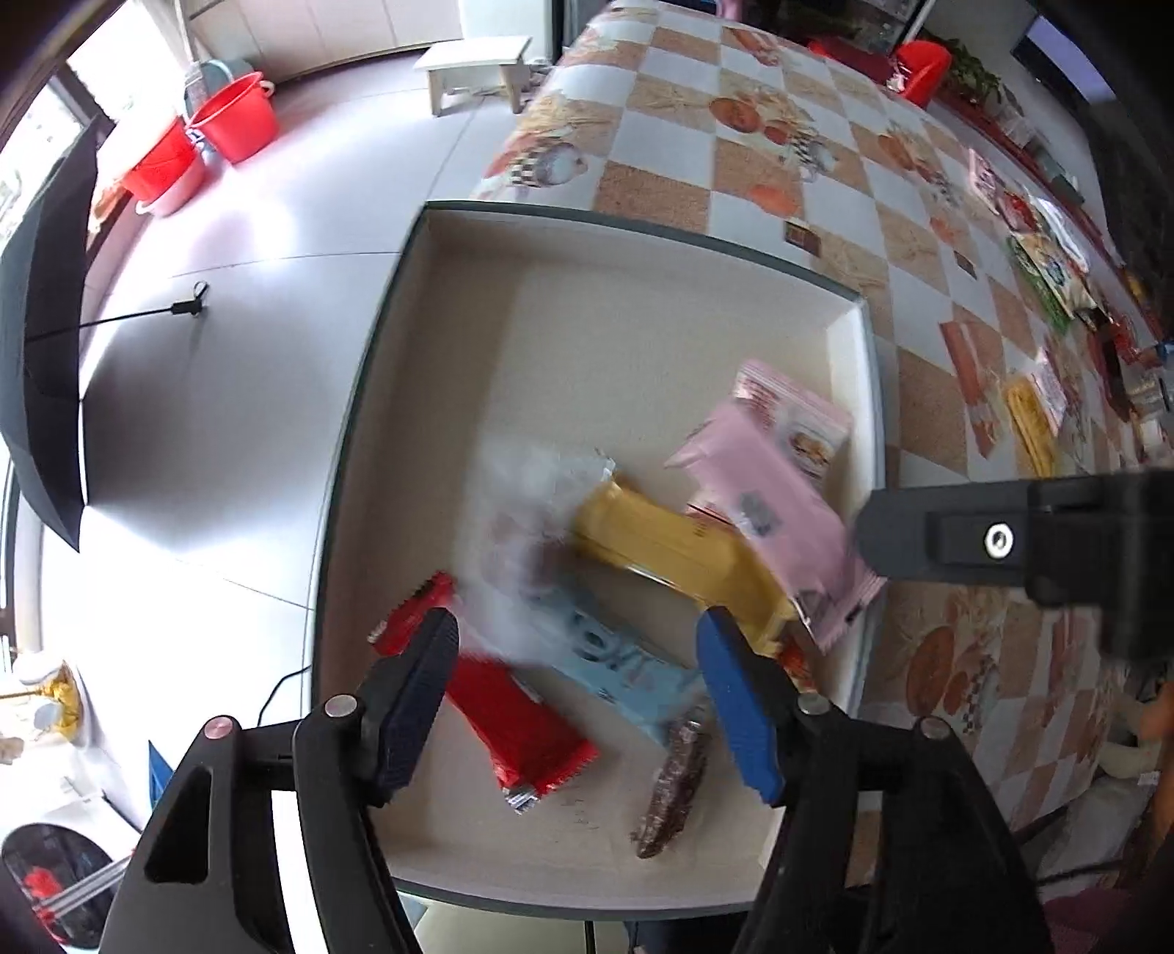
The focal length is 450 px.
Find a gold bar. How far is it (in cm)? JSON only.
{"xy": [676, 558], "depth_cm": 15.5}
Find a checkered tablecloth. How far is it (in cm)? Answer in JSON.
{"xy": [808, 177], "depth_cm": 22.2}
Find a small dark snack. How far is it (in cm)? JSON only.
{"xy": [672, 782], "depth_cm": 15.1}
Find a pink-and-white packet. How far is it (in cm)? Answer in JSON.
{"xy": [800, 423], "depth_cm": 17.2}
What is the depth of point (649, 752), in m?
0.165
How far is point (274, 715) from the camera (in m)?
0.173
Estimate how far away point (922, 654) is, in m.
0.183
